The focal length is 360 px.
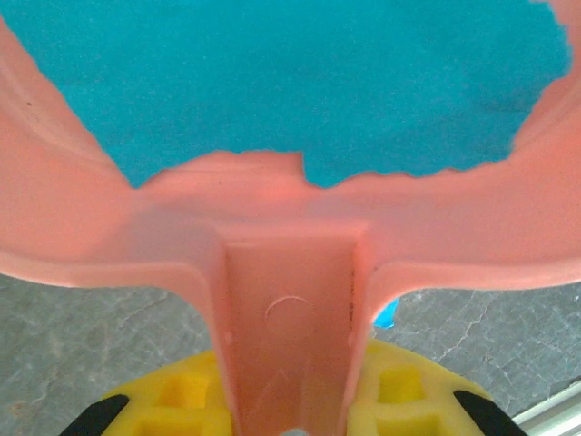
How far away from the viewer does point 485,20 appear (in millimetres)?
66

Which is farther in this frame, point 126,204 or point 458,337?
point 458,337

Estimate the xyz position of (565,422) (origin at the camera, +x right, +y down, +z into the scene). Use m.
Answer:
(0.269, 0.196, 0.342)

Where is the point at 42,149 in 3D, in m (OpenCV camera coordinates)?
(-0.050, -0.014, 0.072)

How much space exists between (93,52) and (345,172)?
0.055 metres

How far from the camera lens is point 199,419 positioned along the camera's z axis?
61 millimetres

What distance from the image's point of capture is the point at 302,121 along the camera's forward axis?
0.075 meters

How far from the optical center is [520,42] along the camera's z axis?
0.066m

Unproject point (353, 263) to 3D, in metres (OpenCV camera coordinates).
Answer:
(0.012, 0.008, 0.061)

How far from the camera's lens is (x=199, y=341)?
0.326 m

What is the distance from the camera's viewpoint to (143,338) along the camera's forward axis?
32.5 centimetres

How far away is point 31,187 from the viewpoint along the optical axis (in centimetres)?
6.7

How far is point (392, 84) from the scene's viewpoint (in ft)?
0.235

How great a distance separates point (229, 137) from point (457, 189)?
4.8cm

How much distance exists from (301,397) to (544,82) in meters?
0.078

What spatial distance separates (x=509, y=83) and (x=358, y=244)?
45mm

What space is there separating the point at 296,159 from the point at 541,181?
0.154 feet

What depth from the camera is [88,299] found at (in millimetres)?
319

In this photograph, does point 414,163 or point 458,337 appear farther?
point 458,337

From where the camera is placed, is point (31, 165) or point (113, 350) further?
point (113, 350)

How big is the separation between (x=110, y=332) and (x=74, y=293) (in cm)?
4.7
